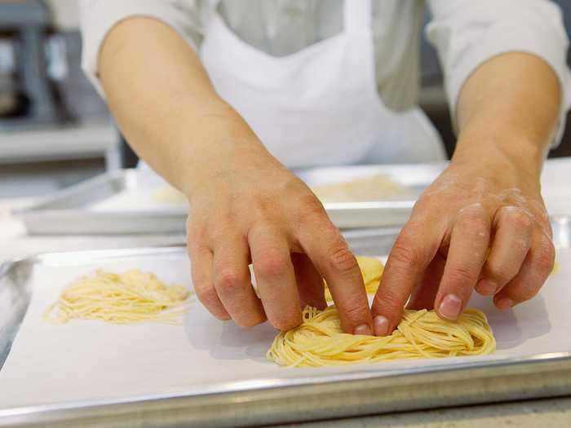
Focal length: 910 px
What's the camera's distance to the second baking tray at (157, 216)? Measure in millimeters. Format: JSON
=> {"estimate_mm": 1185}
